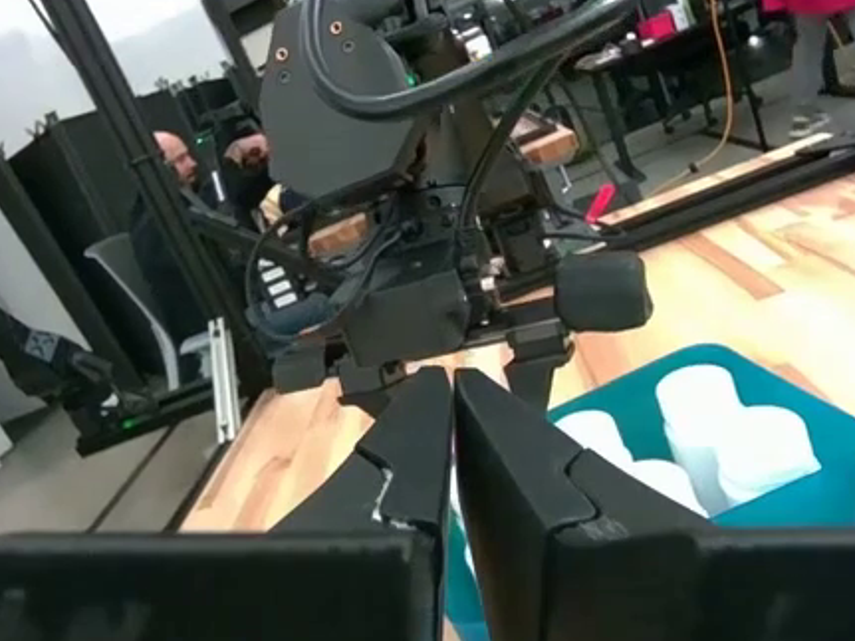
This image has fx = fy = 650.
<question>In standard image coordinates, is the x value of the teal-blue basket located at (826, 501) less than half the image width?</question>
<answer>no</answer>
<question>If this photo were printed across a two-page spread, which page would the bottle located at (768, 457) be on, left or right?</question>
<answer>right</answer>
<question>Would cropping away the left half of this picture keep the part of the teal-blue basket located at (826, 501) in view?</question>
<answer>yes</answer>
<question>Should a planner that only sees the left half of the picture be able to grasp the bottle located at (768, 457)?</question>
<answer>no</answer>
